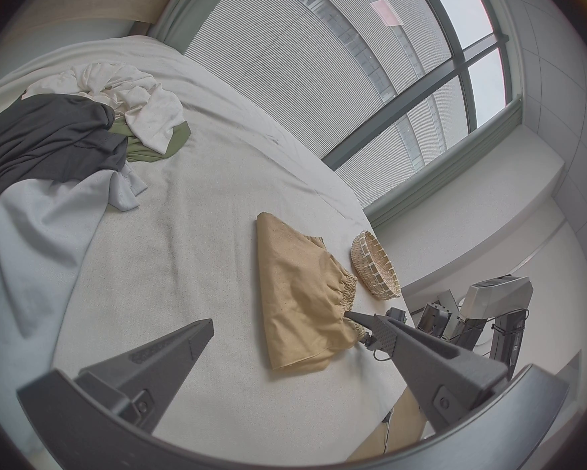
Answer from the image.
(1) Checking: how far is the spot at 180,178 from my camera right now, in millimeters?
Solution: 245
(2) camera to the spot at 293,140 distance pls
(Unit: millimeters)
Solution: 993
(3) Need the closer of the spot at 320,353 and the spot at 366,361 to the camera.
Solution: spot at 320,353
